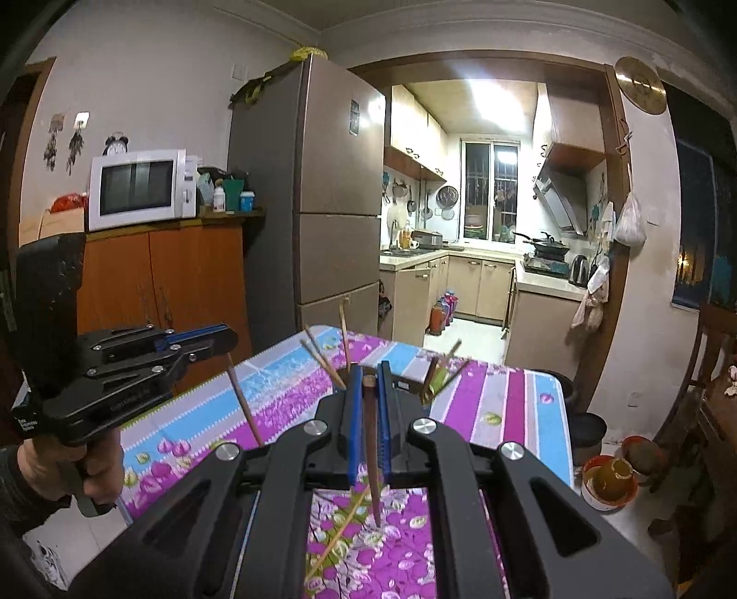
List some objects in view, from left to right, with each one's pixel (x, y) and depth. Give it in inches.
1. orange wooden cabinet: [185, 278]; 33.5 in
2. gray refrigerator: [310, 146]; 36.1 in
3. black wok: [547, 248]; 72.9 in
4. gas stove: [558, 269]; 70.2 in
5. range hood: [564, 196]; 65.6 in
6. electric kettle: [578, 276]; 59.7 in
7. black bucket: [587, 431]; 40.3 in

